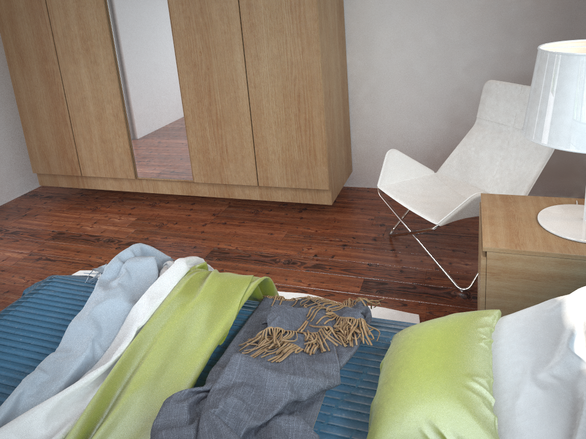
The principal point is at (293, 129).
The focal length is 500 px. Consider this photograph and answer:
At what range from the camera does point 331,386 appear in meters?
1.24

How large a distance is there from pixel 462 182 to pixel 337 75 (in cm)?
94

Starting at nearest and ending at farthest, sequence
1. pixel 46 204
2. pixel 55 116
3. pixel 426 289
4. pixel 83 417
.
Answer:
pixel 83 417, pixel 426 289, pixel 55 116, pixel 46 204

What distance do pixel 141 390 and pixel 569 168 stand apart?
2665mm

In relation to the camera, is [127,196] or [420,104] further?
[127,196]

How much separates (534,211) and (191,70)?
1.96 meters

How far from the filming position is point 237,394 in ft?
3.83

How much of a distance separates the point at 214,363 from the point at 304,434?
1.43 feet

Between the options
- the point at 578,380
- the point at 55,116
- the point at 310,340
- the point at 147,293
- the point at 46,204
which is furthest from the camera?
the point at 46,204

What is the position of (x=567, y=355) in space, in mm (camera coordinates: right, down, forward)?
(590, 486, 1071)

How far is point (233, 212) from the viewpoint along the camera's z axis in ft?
10.5

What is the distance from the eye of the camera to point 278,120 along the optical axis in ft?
9.27

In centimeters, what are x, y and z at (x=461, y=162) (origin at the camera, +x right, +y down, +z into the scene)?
(90, 18, 267)

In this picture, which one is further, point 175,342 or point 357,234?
point 357,234

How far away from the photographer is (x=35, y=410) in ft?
4.00

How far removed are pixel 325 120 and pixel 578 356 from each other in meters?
1.82

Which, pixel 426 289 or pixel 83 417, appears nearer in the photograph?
pixel 83 417

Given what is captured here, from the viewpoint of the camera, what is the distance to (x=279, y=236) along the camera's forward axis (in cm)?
283

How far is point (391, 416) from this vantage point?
107 cm

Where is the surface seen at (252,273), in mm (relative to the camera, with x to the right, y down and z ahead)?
(-200, 719, 2480)

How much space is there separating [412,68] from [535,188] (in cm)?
105

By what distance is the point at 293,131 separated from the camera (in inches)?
111

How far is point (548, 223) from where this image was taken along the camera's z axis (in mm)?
1657
